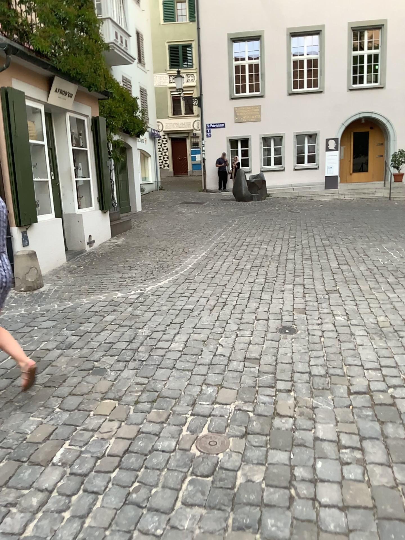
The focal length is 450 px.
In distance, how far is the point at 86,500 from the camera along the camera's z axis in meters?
2.10

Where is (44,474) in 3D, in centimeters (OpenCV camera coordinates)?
(-80, 104, 228)

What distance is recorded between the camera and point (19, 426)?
107 inches

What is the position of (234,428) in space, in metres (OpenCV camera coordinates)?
(0.18, 0.94, 2.64)

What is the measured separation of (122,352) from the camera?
372 centimetres

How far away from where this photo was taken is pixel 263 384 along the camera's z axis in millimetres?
3139

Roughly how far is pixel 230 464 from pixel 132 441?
22.8 inches

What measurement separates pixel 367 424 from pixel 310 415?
32cm

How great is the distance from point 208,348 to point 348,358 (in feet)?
3.63

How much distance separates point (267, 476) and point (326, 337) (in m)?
1.85

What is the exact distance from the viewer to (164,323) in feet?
14.2

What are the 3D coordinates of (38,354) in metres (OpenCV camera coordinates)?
(-1.36, 0.71, 3.71)

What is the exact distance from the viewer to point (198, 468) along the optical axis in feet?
7.55

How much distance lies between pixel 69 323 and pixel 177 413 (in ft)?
6.55

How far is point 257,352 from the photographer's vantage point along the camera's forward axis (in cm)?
364

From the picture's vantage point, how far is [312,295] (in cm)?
496

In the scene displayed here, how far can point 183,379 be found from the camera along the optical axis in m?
3.23
